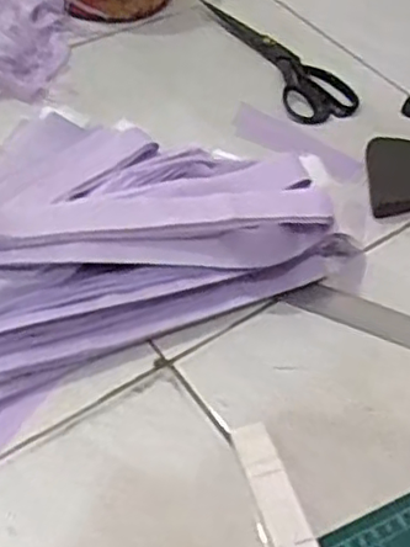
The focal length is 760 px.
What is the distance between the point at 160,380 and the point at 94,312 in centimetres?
6.8

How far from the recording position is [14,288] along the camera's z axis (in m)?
0.549

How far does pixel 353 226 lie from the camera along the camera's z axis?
652 mm

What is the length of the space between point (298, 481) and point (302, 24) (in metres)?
0.557

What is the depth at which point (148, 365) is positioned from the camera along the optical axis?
560 mm

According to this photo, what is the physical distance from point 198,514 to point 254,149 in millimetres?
347

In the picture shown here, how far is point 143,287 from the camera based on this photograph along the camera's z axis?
1.852ft

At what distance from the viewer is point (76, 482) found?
19.74 inches

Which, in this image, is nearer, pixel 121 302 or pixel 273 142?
pixel 121 302

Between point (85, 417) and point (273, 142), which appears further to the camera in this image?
point (273, 142)

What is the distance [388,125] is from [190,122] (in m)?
0.198

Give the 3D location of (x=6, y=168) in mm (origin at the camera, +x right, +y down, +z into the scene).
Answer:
(-174, -93, 681)

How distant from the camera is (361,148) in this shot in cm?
72.4

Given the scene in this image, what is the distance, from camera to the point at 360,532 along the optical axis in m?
0.481

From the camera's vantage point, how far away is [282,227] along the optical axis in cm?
55.9

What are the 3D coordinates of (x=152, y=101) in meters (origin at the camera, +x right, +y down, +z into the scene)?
(-0.052, -0.168, 0.746)

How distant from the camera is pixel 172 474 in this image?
20.07 inches

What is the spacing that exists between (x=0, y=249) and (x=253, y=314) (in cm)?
19.1

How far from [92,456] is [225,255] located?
168 millimetres

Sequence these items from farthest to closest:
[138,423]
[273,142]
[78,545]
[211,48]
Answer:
[211,48], [273,142], [138,423], [78,545]

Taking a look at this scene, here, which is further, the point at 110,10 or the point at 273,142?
the point at 110,10

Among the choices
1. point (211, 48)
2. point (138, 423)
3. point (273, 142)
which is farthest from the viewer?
point (211, 48)

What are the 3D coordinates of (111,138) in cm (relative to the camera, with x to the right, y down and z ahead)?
(-8.4, -12.2, 69.0)
